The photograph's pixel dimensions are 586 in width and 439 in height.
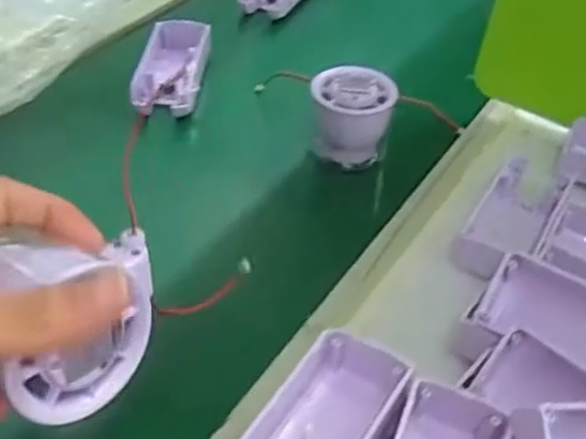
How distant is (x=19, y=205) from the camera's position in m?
0.276

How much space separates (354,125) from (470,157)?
8.7 centimetres

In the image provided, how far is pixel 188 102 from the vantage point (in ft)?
1.816

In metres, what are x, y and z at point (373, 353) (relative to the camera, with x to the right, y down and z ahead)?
(0.036, 0.061, 0.334)

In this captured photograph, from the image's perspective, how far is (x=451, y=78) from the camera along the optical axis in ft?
2.007

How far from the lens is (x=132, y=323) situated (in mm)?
272

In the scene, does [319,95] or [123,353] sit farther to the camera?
[319,95]

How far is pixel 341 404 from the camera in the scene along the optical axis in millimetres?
335

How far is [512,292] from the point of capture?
0.396 metres

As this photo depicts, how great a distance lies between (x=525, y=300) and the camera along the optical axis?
0.397m

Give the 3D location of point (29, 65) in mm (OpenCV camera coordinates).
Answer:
(-205, -120, 571)

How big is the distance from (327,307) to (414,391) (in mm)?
119

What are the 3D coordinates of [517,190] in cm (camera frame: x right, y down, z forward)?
(15.0, -2.0, 49.2)

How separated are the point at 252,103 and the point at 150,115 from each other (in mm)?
84

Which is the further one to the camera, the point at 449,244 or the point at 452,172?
the point at 452,172

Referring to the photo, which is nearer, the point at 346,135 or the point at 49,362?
the point at 49,362

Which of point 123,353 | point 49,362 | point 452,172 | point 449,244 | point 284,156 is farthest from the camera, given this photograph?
point 284,156

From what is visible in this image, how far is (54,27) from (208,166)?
167 mm

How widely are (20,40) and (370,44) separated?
0.299 m

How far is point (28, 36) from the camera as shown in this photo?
578mm

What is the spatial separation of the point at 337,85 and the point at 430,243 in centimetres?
13.6

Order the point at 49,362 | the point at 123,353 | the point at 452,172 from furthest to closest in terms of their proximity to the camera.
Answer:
the point at 452,172 → the point at 123,353 → the point at 49,362

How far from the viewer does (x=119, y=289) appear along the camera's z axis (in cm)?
21.6
